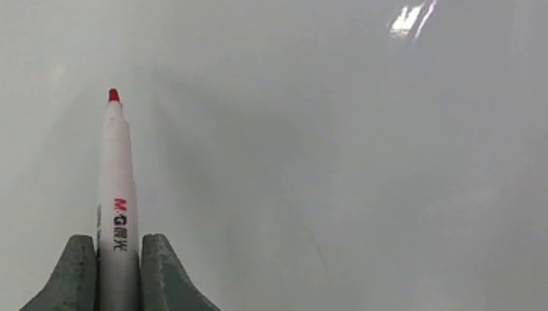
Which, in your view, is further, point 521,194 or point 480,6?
point 521,194

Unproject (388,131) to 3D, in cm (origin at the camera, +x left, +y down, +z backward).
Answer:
(-3.2, -0.7, -20.7)

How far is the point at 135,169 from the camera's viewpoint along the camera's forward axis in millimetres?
217

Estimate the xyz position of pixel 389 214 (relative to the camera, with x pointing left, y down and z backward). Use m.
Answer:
(-0.035, 0.019, -0.219)

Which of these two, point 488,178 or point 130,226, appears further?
point 488,178

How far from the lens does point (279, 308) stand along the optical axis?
0.238 metres

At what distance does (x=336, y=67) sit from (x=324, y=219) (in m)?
0.051

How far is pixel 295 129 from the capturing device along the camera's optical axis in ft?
0.684

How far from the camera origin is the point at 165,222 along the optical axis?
0.225 m

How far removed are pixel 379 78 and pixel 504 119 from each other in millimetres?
37

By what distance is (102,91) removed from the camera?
206 mm

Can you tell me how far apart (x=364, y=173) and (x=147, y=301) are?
0.116 meters

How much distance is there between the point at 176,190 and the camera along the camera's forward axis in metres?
0.220

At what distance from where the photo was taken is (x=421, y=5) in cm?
19.1

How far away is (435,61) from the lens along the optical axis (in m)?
0.198

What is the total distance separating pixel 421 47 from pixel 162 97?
77 mm

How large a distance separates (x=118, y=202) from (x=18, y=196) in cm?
9.3

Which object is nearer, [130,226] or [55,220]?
[130,226]

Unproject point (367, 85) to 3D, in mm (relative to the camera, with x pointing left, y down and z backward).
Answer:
(-26, -20, -202)

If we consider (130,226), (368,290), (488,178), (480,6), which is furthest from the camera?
(368,290)

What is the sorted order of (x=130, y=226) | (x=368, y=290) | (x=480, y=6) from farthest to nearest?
(x=368, y=290)
(x=480, y=6)
(x=130, y=226)

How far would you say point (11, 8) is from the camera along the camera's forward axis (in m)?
0.196
